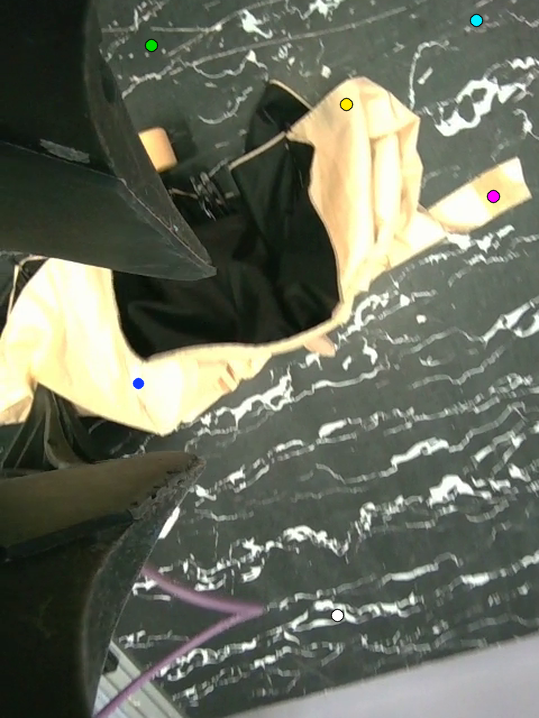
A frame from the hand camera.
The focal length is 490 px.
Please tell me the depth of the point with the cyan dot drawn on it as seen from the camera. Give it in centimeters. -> 30.6 cm
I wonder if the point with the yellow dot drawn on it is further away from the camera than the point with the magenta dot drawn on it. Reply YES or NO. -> NO
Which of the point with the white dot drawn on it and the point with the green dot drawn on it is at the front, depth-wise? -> the point with the green dot drawn on it
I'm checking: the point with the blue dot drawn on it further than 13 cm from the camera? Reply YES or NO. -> YES
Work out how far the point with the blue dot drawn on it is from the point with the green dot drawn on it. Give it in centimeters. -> 22.0 cm
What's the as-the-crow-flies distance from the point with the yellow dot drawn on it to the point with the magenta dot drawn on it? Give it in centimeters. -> 13.6 cm
